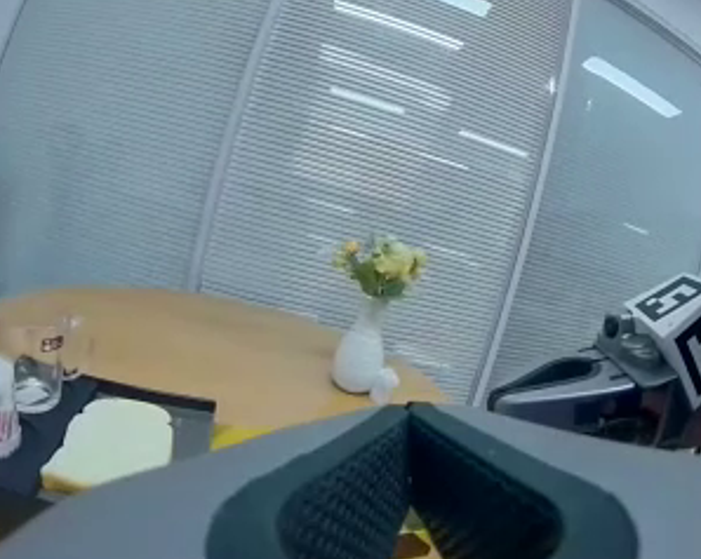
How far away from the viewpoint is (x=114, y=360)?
0.589 metres

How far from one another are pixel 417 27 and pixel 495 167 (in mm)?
592

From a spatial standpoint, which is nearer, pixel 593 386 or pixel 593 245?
pixel 593 386

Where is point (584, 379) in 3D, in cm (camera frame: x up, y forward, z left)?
(-8.2, 23.5, -17.3)

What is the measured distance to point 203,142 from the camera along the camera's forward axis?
110.1cm

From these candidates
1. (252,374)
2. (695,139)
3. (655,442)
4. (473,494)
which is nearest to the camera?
(473,494)

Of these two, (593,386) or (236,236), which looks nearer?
(593,386)

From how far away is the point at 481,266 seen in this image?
1.231 m

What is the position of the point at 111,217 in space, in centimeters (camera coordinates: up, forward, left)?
(19.3, 113.8, 84.4)

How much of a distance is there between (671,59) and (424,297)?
167.9 centimetres

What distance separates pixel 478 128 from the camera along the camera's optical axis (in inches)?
44.39

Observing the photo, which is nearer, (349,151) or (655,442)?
(655,442)

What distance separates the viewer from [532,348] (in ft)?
4.299

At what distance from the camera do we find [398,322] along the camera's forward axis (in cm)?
125.7

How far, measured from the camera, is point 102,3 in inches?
38.07

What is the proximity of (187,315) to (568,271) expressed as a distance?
1327mm

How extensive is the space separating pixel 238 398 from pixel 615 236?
4.855ft

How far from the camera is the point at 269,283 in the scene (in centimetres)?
120.7

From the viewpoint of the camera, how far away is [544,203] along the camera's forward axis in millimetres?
1190

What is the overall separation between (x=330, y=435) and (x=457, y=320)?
124.4 cm

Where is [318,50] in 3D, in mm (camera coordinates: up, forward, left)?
(771, 1052, 126)

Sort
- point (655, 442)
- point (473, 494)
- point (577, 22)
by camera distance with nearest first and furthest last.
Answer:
point (473, 494)
point (655, 442)
point (577, 22)

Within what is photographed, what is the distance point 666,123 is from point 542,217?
0.859 m
